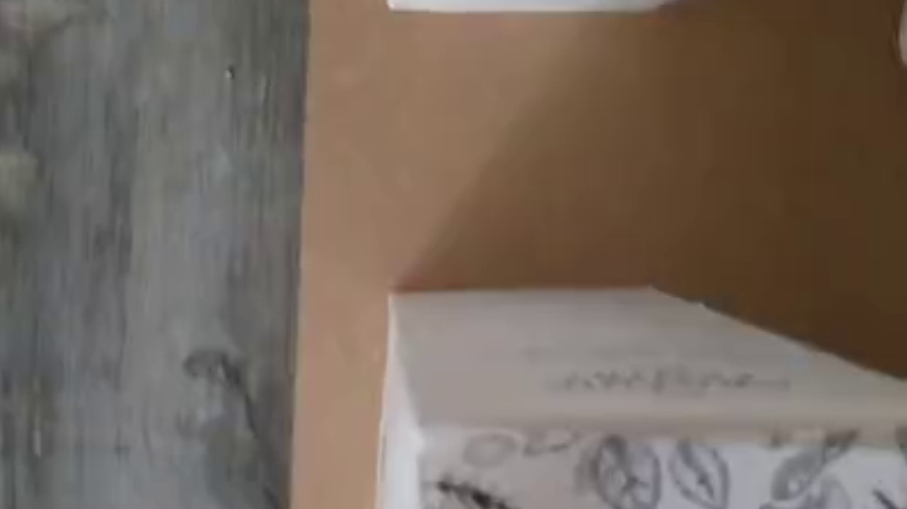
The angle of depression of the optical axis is 85 degrees.
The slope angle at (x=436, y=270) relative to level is 0 degrees.
